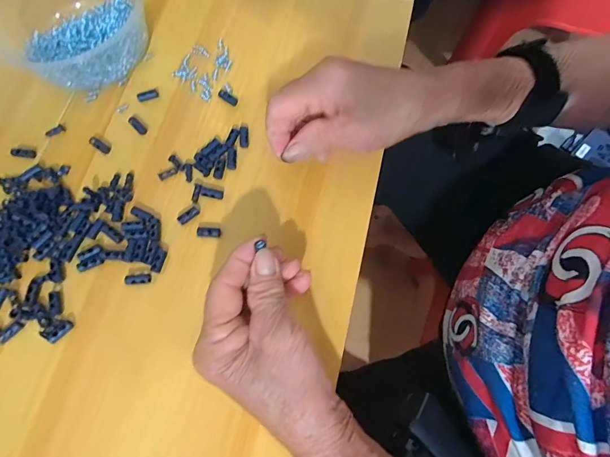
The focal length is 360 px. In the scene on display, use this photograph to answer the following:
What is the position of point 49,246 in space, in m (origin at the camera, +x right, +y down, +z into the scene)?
(-0.205, 0.015, 0.289)

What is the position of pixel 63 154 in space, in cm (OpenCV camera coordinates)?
(-21.3, -6.5, 31.7)

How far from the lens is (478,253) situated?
326mm

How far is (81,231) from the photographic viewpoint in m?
0.292

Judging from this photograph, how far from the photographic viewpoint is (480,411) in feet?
0.924

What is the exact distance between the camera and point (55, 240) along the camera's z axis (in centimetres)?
29.1

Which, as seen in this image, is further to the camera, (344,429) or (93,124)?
(93,124)

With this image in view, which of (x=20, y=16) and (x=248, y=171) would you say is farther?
(x=20, y=16)

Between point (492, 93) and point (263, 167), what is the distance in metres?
0.184

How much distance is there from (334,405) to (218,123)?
0.249 meters

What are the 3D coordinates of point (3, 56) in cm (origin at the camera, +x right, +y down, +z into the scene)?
(-31.8, -18.2, 38.0)

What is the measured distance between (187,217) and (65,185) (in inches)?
4.46

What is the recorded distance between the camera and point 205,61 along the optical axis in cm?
34.3

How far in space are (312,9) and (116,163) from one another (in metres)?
0.244

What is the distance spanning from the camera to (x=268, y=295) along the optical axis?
22.3 centimetres

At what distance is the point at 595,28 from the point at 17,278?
967 mm

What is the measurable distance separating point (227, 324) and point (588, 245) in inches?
9.16

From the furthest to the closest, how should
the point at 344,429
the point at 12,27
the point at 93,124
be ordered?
the point at 12,27
the point at 93,124
the point at 344,429

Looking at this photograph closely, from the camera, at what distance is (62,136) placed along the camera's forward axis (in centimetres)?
32.2

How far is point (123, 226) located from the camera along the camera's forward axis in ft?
0.965

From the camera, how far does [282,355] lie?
20.1 cm

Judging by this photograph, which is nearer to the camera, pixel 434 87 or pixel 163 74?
pixel 434 87

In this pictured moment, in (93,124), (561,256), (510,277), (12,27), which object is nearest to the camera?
(561,256)
